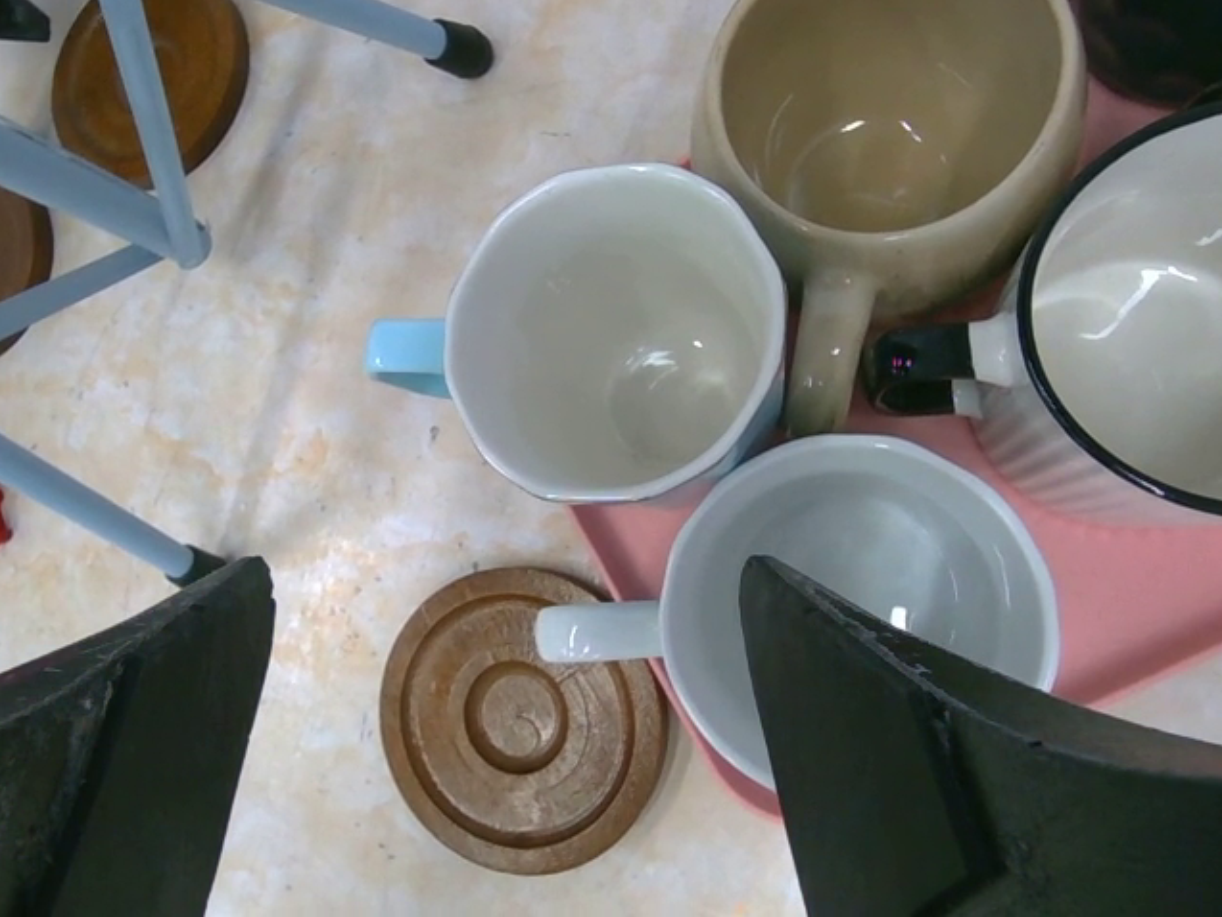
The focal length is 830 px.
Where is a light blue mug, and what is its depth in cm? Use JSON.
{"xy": [603, 350], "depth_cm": 27.9}
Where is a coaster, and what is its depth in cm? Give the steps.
Location: (524, 743)
Edge pixels: (428, 601), (609, 847)
Size in pixels = sqrt((609 - 428)^2 + (847 - 601)^2) = 305 px
Actual size: about 10.9 cm
Distance from the camera = focal length * actual size / size in pixels = 830 * 10.9 / 305 = 29.7 cm
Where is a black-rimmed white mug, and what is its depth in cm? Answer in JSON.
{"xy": [1146, 378], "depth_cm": 25.5}
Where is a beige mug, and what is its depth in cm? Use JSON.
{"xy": [885, 121], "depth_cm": 26.9}
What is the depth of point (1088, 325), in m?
0.261
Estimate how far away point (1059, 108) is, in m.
0.192
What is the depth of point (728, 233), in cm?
19.6
